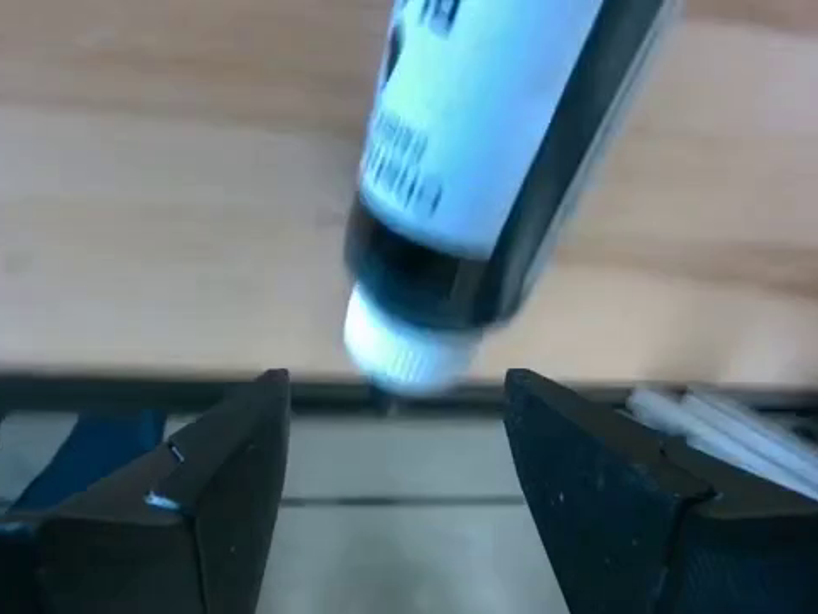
up or down in the picture so the gripper points at the pale label at (498, 162) Answer: up
